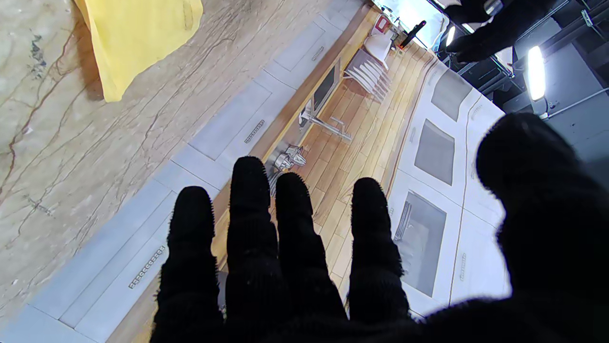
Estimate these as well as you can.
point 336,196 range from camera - 60 cm.
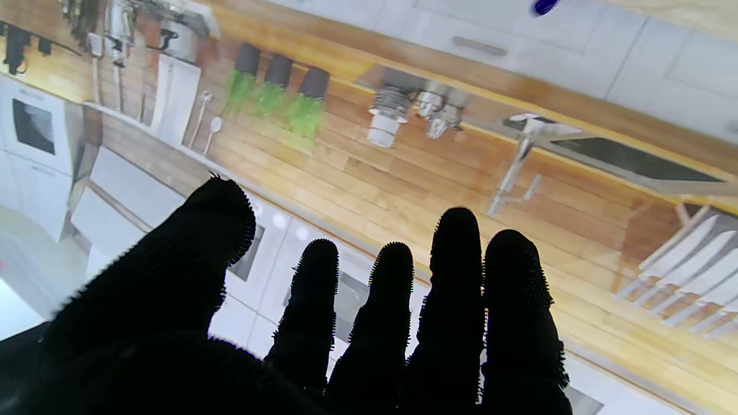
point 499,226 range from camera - 45 cm.
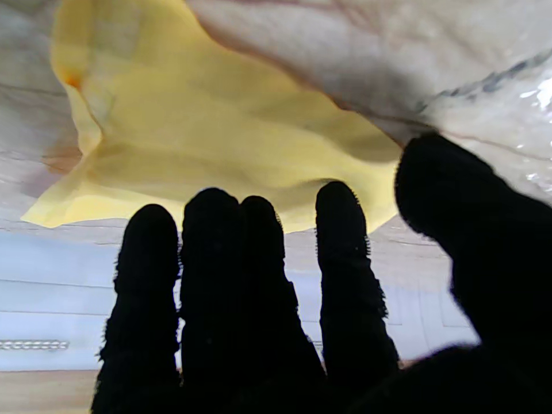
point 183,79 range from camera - 8 cm.
